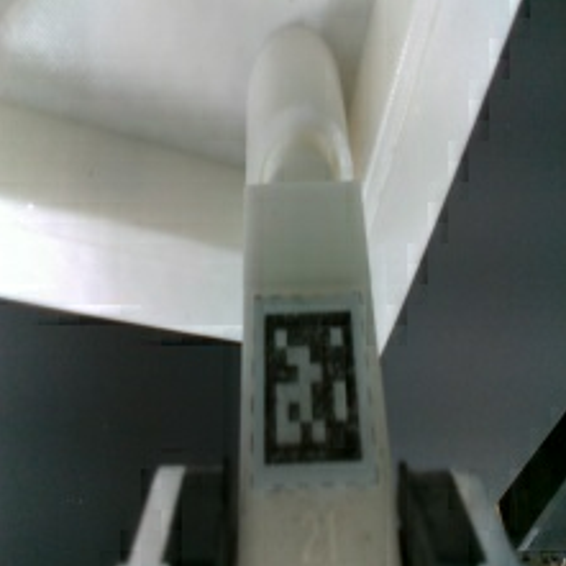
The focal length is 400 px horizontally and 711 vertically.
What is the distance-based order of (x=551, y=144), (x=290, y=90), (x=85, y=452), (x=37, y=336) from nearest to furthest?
1. (x=290, y=90)
2. (x=551, y=144)
3. (x=37, y=336)
4. (x=85, y=452)

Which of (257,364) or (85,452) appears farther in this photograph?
(85,452)

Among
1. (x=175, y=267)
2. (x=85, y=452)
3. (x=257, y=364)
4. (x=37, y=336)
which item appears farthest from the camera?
(x=85, y=452)

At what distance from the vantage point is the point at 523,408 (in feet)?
0.773

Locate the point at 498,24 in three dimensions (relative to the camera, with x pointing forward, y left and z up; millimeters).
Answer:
(104, -56, 38)

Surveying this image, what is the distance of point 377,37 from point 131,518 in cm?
23.4

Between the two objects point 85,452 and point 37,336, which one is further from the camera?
point 85,452

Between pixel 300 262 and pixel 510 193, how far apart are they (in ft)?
0.375

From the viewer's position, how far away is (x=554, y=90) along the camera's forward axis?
14.7 cm

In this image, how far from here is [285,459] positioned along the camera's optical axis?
70 millimetres

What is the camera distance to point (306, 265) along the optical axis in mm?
98

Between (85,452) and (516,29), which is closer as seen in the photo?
(516,29)

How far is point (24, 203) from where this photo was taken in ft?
0.401

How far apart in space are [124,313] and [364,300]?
0.299ft

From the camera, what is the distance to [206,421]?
22.6cm

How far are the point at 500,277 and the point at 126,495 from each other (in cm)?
22.4

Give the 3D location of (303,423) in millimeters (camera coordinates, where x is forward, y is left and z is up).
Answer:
(74, -4, -14)

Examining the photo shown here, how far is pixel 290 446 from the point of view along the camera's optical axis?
0.070 meters

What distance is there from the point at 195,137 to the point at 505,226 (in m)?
0.131

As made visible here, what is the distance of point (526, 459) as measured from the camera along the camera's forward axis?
262 millimetres

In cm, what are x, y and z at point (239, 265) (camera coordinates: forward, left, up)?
(13.7, 1.5, 0.3)

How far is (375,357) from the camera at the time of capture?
8.4cm

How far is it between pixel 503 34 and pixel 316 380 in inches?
2.89
